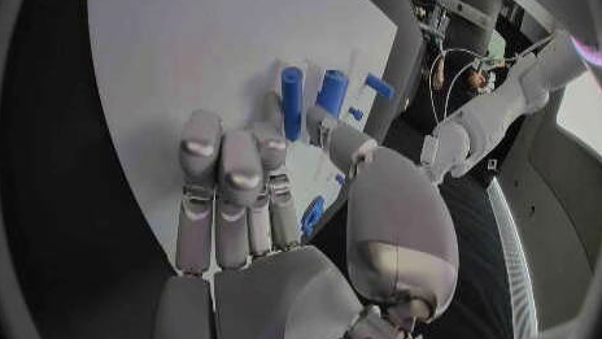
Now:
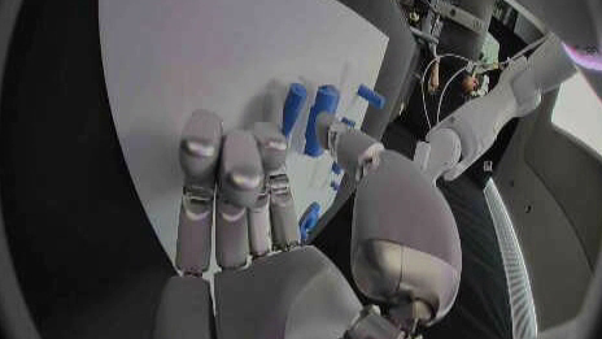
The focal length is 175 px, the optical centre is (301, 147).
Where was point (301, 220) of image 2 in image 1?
[305, 214]
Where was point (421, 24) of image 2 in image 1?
[427, 18]
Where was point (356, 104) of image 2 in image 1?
[363, 93]
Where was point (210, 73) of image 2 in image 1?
[211, 50]
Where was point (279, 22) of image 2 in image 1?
out of view
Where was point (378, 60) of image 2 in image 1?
[386, 50]
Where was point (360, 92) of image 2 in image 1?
[367, 81]
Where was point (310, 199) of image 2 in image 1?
[315, 192]
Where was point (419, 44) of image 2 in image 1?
[425, 39]
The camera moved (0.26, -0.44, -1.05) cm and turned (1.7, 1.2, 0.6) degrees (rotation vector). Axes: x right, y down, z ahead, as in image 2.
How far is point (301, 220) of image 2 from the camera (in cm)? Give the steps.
Match in image 1: (305, 214)
Lens distortion: too large to triangulate
Estimated depth ≈ 33.2 cm
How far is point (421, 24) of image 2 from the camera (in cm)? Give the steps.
Match in image 1: (427, 18)
Lens distortion: too large to triangulate
Estimated depth ≈ 137.2 cm
